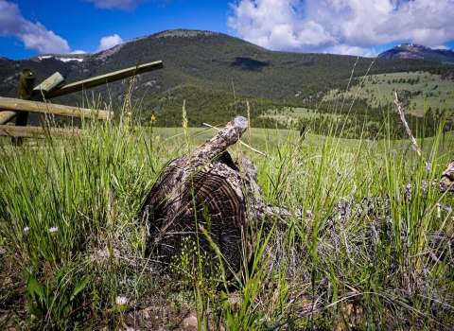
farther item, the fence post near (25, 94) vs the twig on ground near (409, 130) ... The fence post
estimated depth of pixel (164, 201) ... 110 centimeters
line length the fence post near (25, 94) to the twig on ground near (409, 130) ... 321 centimeters
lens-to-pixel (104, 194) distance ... 109 centimeters
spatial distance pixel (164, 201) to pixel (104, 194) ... 20 centimeters
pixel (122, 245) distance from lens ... 106 centimeters
